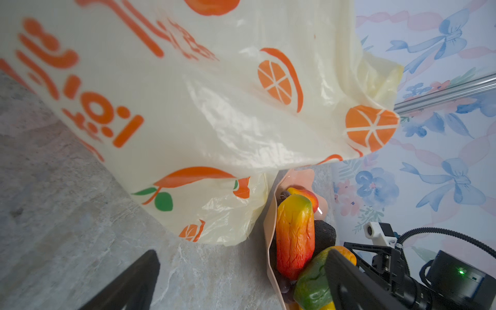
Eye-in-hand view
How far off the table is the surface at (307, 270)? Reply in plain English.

Its height is 3 inches.

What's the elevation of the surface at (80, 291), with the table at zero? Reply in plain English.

Its height is 0 inches.

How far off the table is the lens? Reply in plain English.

It's 8 inches up.

